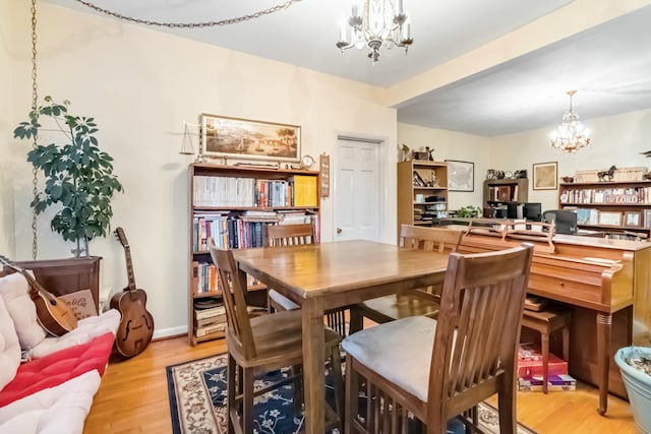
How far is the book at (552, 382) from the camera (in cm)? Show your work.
Opposite edges: (518, 384), (576, 382)
Physical size ≈ 36.5 cm
Size in the image = √((576 - 518)² + (384 - 382)²) = 58 px
Focal length ≈ 320 px
Depth = focal length × physical size / size in the image = 320 × 36.5 / 58 = 201.4 cm
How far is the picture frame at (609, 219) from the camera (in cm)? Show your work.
Opposite edges: (599, 218), (621, 219)
Physical size ≈ 34.7 cm
Size in the image = √((621 - 599)² + (219 - 218)²) = 22 px
Depth = focal length × physical size / size in the image = 320 × 34.7 / 22 = 504.7 cm
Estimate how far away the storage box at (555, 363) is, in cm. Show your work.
Opposite edges: (517, 363), (567, 363)
Physical size ≈ 32.0 cm
Size in the image = 567 - 517 = 50 px
Depth = focal length × physical size / size in the image = 320 × 32.0 / 50 = 204.8 cm
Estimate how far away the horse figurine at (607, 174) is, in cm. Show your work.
Opposite edges: (598, 177), (617, 168)
Physical size ≈ 32.3 cm
Size in the image = √((617 - 598)² + (177 - 168)²) = 21 px
Depth = focal length × physical size / size in the image = 320 × 32.3 / 21 = 492.2 cm
